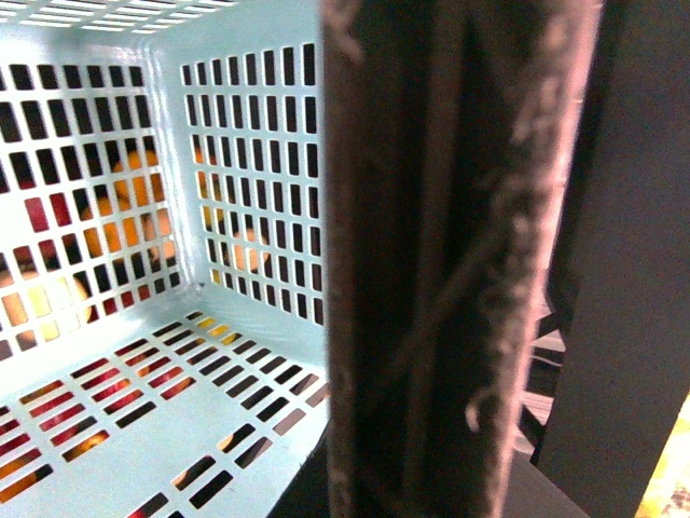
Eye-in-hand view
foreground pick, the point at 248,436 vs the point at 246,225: point at 248,436
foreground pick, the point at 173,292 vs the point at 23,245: point at 23,245
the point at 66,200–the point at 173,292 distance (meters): 0.108
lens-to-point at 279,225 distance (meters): 0.293
